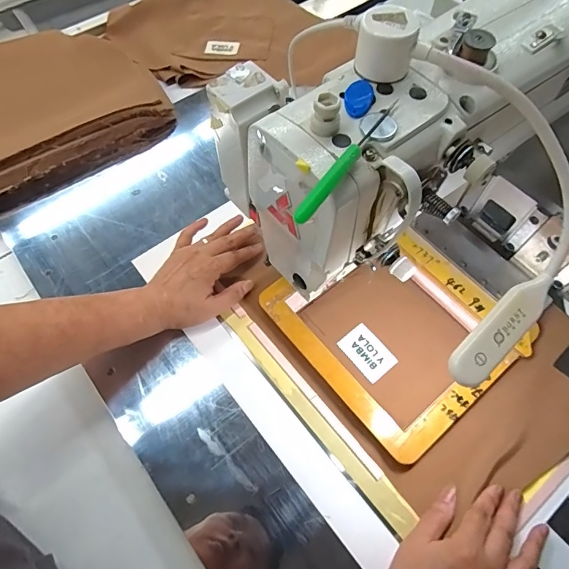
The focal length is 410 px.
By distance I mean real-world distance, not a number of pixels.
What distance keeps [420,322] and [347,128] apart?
0.905 ft

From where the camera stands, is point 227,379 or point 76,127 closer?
point 227,379

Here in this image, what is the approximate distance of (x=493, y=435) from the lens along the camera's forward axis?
0.428 metres

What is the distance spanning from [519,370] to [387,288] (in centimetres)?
16.9

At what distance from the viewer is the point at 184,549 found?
39.5 centimetres

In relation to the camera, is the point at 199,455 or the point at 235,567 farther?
the point at 235,567

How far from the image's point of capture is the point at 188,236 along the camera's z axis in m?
0.500

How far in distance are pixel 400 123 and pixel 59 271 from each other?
446mm

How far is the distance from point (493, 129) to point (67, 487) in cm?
51.6

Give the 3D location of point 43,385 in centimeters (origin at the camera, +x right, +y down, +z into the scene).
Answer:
(-26.9, 11.3, 46.2)

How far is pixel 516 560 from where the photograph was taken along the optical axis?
0.358 metres

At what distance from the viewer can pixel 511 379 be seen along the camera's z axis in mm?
456

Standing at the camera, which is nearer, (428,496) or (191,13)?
(428,496)

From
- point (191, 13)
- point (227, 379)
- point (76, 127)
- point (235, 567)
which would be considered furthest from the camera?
point (191, 13)

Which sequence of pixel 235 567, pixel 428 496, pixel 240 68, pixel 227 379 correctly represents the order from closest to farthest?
pixel 240 68
pixel 428 496
pixel 227 379
pixel 235 567

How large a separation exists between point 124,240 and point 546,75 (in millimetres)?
484

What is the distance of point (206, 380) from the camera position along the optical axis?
0.459 m

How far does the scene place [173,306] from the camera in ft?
1.473

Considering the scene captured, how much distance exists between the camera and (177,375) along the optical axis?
18.18 inches

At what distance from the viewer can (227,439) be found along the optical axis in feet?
1.413

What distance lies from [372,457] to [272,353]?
0.497 ft

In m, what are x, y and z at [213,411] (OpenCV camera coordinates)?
(-0.077, 0.137, 0.446)

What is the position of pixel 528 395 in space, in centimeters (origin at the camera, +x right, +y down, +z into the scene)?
(26.5, 12.1, 44.8)
